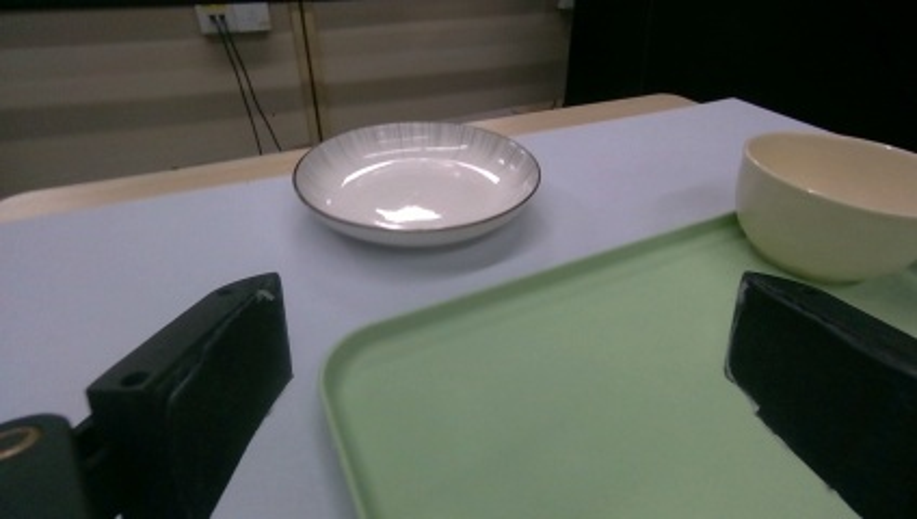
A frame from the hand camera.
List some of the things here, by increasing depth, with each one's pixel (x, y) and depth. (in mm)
green tray: [595, 386]; 228 mm
cream bowl: [829, 208]; 255 mm
white plate: [401, 184]; 381 mm

